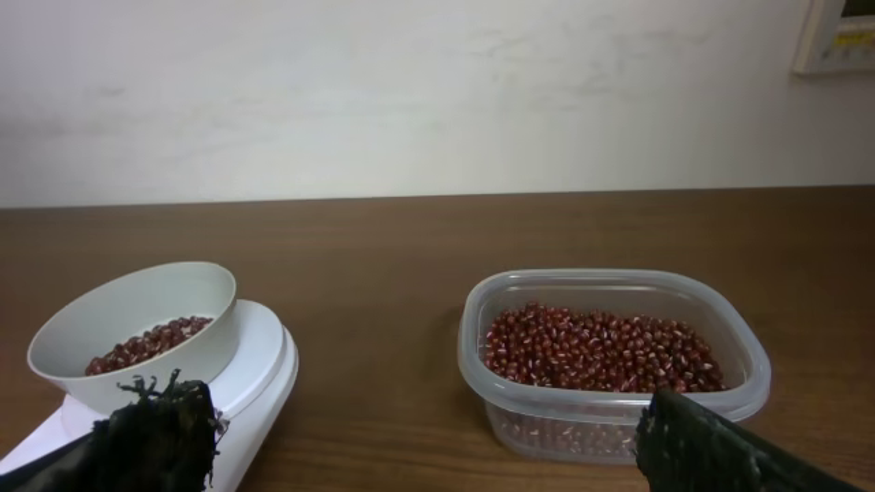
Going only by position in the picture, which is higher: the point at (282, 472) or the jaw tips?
The jaw tips.
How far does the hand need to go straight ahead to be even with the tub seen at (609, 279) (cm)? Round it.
Approx. 19 centimetres.
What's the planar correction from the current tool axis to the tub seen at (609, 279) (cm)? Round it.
12 centimetres to the right, 8 centimetres down.
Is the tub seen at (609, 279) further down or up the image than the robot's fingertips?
Up.
